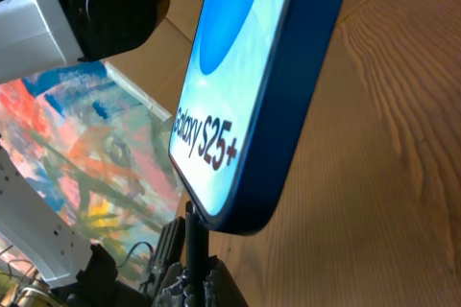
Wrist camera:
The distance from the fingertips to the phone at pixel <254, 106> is 6.9 centimetres.
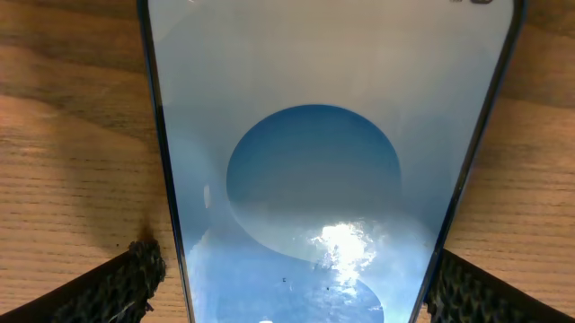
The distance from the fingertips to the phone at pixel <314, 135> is 4.8 centimetres.
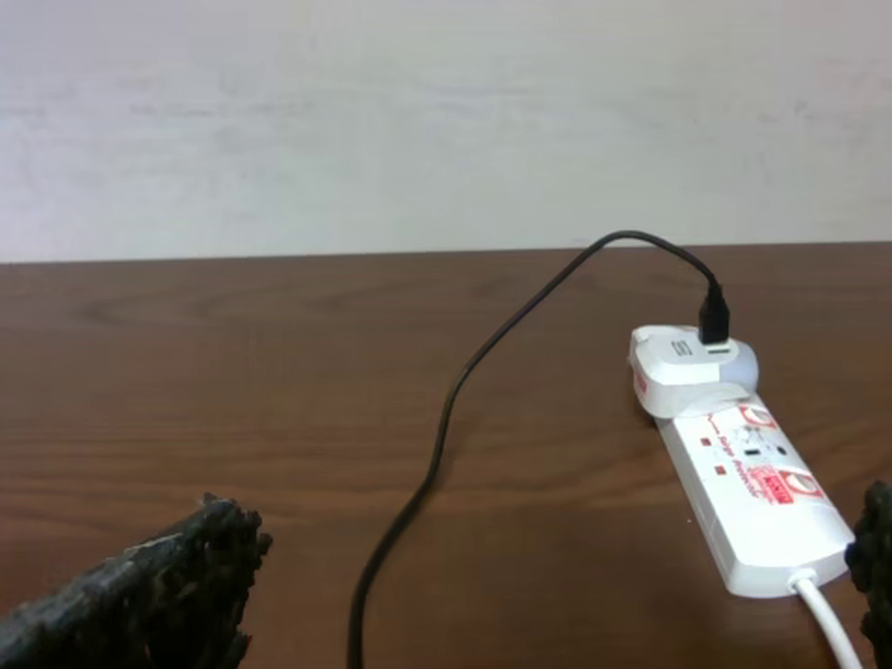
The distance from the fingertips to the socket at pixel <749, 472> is 24.4 centimetres.
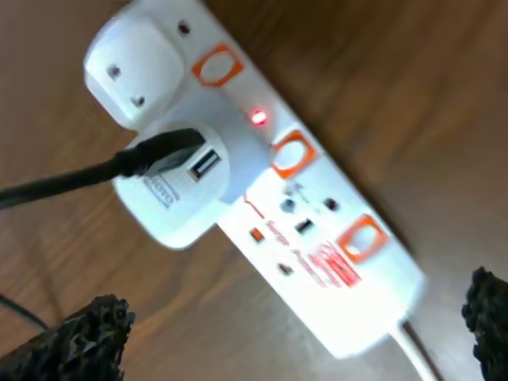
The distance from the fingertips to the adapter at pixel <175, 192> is 7.3 centimetres.
